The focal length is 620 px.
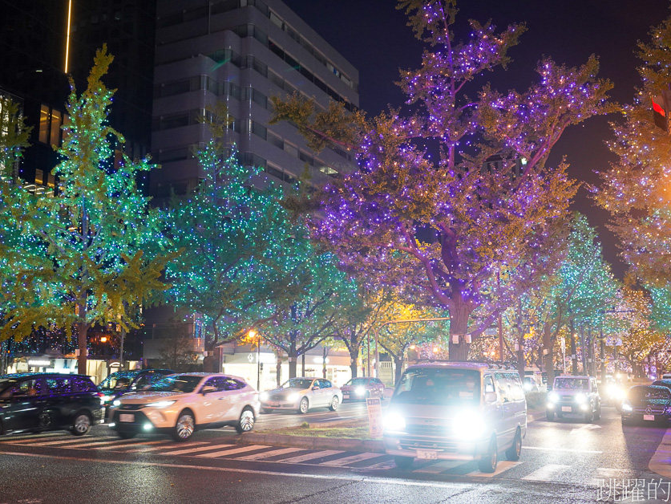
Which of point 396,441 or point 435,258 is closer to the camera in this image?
point 396,441

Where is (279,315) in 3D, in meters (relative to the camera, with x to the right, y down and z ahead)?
(-3.06, 3.48, 34.04)

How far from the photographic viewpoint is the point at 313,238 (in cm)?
2031

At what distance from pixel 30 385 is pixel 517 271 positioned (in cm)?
1590

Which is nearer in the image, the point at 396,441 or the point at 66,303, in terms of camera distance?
the point at 396,441

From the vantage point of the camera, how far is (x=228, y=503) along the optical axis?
27.2 feet

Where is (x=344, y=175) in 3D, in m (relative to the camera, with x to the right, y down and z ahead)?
(0.28, -2.38, 19.39)

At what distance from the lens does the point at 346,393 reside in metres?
41.9

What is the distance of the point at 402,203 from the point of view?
58.7 feet

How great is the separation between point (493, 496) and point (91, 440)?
1139cm

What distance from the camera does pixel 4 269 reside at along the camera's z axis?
24.0 m

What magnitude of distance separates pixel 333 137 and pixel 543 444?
10639 millimetres

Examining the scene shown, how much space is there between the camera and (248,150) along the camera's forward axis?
55423 millimetres

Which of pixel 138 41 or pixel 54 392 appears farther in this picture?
pixel 138 41

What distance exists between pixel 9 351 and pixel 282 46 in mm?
38855

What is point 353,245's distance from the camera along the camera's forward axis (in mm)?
19838

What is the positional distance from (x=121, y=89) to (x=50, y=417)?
118 ft

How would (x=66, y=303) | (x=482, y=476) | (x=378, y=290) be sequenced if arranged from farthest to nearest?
(x=378, y=290), (x=66, y=303), (x=482, y=476)

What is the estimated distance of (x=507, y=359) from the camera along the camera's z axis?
76470mm

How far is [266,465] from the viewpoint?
1213 cm

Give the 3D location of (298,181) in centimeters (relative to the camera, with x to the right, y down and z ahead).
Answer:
(-209, -398, 3534)

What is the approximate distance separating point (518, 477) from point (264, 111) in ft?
169

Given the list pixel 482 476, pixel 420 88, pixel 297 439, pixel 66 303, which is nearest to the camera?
pixel 482 476
